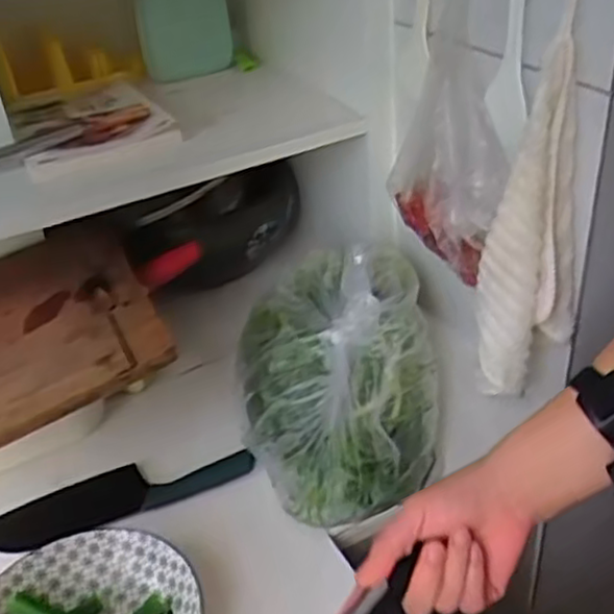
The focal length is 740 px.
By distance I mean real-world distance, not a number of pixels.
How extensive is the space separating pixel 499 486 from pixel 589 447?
0.224ft

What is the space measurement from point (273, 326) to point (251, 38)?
51.0 cm

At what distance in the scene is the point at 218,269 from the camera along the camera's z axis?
3.682ft

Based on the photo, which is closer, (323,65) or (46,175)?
(46,175)

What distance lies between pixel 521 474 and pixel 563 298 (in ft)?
0.84

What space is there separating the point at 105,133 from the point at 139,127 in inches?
1.63

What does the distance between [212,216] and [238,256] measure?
105 mm

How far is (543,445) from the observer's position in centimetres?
52.8

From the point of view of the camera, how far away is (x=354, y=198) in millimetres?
1159

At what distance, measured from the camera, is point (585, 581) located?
134.3 centimetres

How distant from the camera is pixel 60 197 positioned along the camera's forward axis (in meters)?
0.79

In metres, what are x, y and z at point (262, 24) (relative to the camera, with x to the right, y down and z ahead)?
(-0.068, -0.431, 1.123)

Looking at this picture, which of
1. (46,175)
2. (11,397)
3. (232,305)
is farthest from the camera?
(232,305)

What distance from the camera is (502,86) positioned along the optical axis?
0.71 m

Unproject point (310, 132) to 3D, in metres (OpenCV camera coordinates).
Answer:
(0.004, -0.212, 0.899)

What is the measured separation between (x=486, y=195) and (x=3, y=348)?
531 mm

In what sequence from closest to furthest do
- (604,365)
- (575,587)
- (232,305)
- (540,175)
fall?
(604,365)
(540,175)
(232,305)
(575,587)

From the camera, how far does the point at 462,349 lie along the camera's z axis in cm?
94.0

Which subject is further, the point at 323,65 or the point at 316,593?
the point at 323,65

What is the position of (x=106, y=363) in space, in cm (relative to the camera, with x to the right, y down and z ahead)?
(-20.1, 5.6, 75.6)

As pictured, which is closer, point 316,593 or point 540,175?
point 540,175

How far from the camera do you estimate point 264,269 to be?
1.17m

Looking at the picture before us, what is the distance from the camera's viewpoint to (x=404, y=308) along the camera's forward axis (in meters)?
0.82
